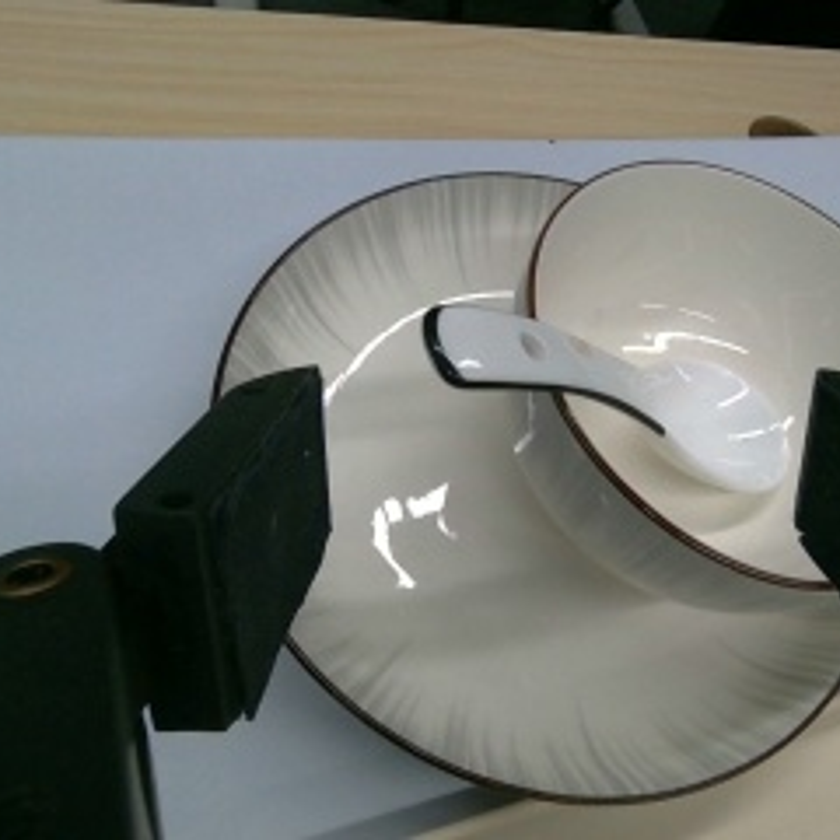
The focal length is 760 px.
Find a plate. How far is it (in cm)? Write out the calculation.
Position in the image: (582, 691)
Opposite edges: (309, 231), (678, 793)
Apparent span = √((678 − 309)² + (793 − 231)²) = 672 px
True span ≈ 16.8 cm
Distance from the camera = focal length × true span ÷ apparent span = 760 × 16.8 ÷ 672 = 19.0 cm
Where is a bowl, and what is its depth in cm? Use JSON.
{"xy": [694, 267], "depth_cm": 21.5}
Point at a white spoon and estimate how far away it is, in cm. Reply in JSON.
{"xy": [495, 348], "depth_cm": 13.5}
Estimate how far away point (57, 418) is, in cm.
19.9
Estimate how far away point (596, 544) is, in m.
0.16
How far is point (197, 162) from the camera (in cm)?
25.5
